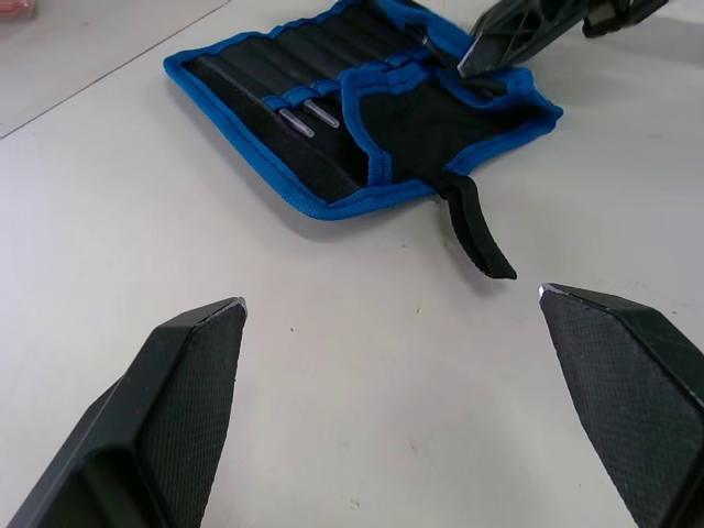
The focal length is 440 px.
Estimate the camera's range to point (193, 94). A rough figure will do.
9 in

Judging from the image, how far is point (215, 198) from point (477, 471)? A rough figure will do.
6 in

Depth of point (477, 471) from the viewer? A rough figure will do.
5 in

